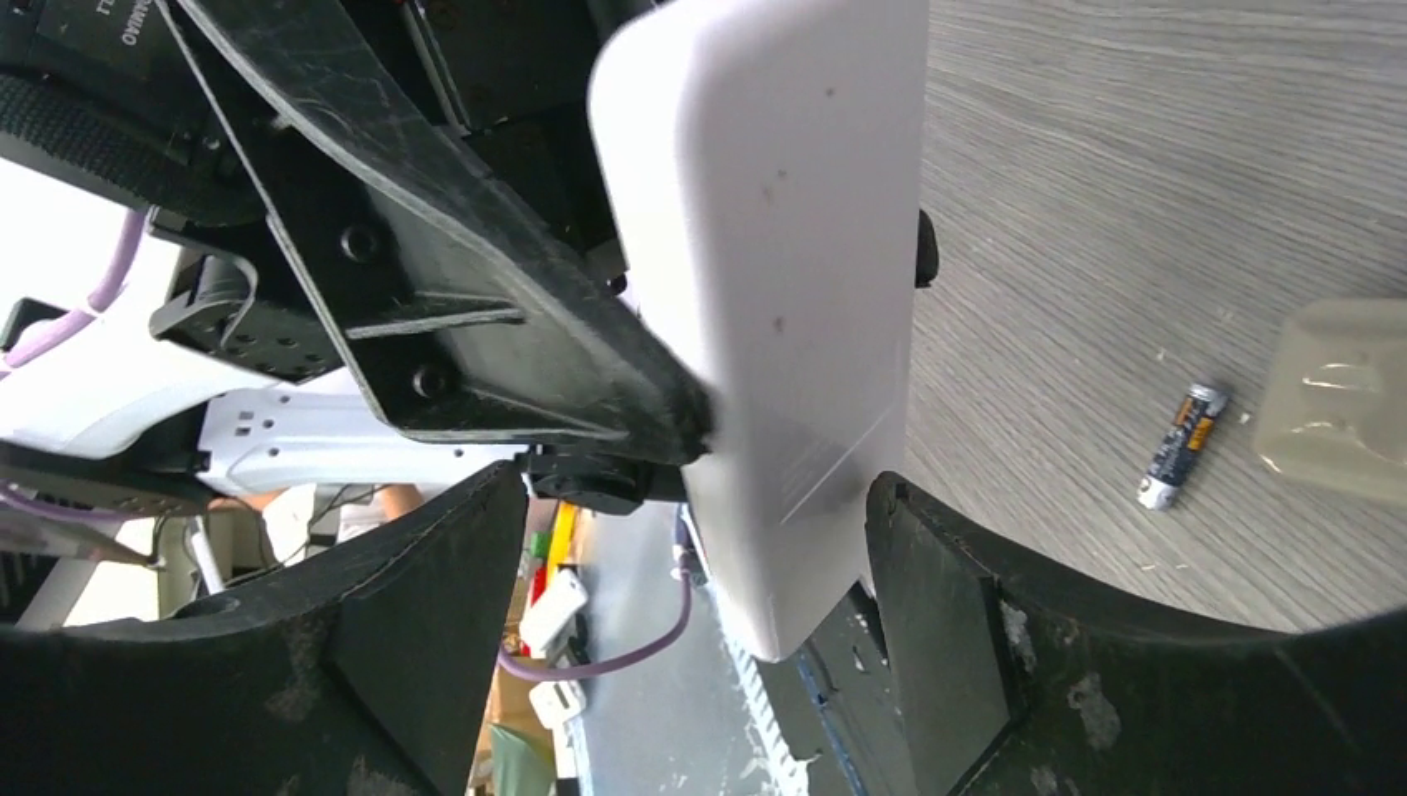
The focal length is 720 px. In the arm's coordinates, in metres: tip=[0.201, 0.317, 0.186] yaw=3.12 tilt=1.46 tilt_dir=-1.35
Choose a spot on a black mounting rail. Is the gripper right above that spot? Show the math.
Black mounting rail: at (495, 352)
Going straight down, the gripper lands at: (692, 481)
Gap right in the image ≈ 0.008 m (measured parallel to the ground, though from here the point appears left of the landing spot)
Gap up in the image ≈ 0.017 m
Image right, in the arm's axes = (cos(yaw), sin(yaw)) = (cos(3.12), sin(3.12)) = (-1.000, 0.022)
Image up, in the arm's axes = (-sin(yaw), cos(yaw)) = (-0.022, -1.000)
Move = gap right · image right + gap up · image up = 0.008 · (-1.000, 0.022) + 0.017 · (-0.022, -1.000) = (-0.008, -0.017) m
Goal = tip + move = (0.201, 0.317) + (-0.008, -0.017) = (0.193, 0.300) m
Length of the move = √((-0.008)² + (-0.017)²) = 0.019 m
Lined up (within 0.02 m)? 0.019 < 0.02, so yes
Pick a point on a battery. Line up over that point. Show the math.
Battery: at (1185, 440)
Going straight down, the gripper lands at: (692, 481)
Gap right in the image ≈ 0.005 m
Gap up in the image ≈ 0.033 m
Image right, in the arm's axes = (cos(yaw), sin(yaw)) = (cos(3.12), sin(3.12)) = (-1.000, 0.022)
Image up, in the arm's axes = (-sin(yaw), cos(yaw)) = (-0.022, -1.000)
Move = gap right · image right + gap up · image up = 0.005 · (-1.000, 0.022) + 0.033 · (-0.022, -1.000) = (-0.006, -0.033) m
Goal = tip + move = (0.201, 0.317) + (-0.006, -0.033) = (0.195, 0.284) m
Length of the move = √((-0.006)² + (-0.033)²) = 0.034 m
Lined up before moving (within 0.02 m)? 0.034 ≥ 0.02, so no
